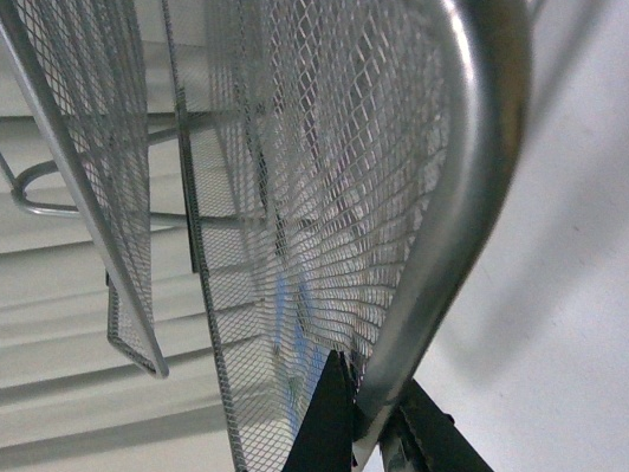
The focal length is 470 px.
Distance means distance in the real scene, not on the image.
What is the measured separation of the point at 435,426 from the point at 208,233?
271 millimetres

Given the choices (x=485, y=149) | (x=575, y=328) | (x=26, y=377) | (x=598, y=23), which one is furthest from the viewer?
(x=26, y=377)

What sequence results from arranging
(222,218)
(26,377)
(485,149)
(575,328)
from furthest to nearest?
(26,377) → (222,218) → (575,328) → (485,149)

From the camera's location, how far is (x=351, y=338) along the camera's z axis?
100mm

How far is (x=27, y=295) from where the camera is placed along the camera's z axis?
0.616m

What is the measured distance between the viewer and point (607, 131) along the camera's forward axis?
152 millimetres

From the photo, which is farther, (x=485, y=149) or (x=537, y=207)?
(x=537, y=207)

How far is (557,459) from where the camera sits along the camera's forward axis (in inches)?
7.63

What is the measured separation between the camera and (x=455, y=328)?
25.9 centimetres

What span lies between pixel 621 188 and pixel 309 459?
5.34 inches

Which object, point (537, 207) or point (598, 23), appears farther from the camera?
point (537, 207)

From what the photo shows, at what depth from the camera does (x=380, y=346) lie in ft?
0.263

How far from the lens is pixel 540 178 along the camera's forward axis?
7.17 inches

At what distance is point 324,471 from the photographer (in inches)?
2.58

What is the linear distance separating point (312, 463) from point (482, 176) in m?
0.049

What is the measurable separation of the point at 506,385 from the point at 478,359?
2.3 cm

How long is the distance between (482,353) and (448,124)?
0.615 ft

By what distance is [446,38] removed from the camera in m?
0.072

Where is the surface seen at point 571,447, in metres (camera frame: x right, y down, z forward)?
(0.102, 0.084, 0.185)

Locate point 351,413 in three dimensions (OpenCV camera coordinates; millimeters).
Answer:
(6, 29, 76)

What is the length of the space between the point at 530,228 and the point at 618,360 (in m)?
0.058

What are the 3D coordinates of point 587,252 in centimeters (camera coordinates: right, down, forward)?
(9.5, 0.6, 16.6)

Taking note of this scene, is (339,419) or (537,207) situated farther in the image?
(537,207)
